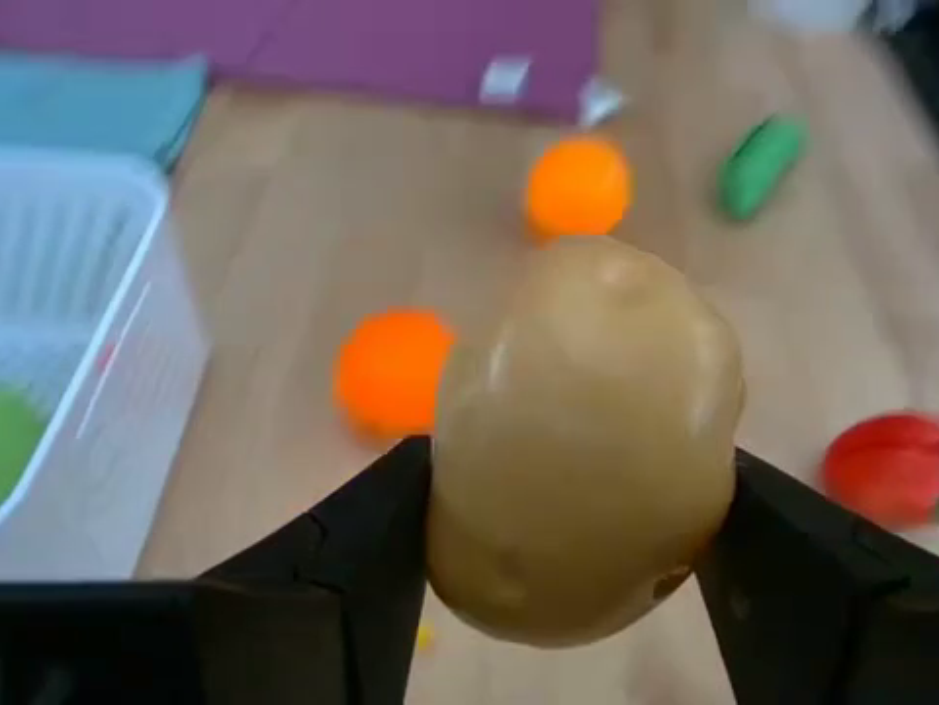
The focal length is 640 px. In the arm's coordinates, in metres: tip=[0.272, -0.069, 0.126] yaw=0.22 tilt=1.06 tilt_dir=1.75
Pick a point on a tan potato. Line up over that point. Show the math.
Tan potato: at (585, 435)
Where the gripper would land: (561, 469)
Gap right in the image: about -0.003 m
Gap up in the image: about -0.017 m, after correcting for the viewing angle (in raw pixels, the point is above the landing spot)
Image right, in the arm's axes = (cos(yaw), sin(yaw)) = (cos(0.22), sin(0.22)) = (0.976, 0.218)
Image up, in the arm's axes = (-sin(yaw), cos(yaw)) = (-0.218, 0.976)
Move = gap right * image right + gap up * image up = -0.003 * (0.976, 0.218) + (-0.017) * (-0.218, 0.976) = (0.001, -0.017) m
Goal = tip + move = (0.272, -0.069) + (0.001, -0.017) = (0.273, -0.086) m
Distance to move = sqrt(0.001^2 + (-0.017)^2) = 0.017 m
Lined up already (within 0.02 m)? 0.017 < 0.02, so yes
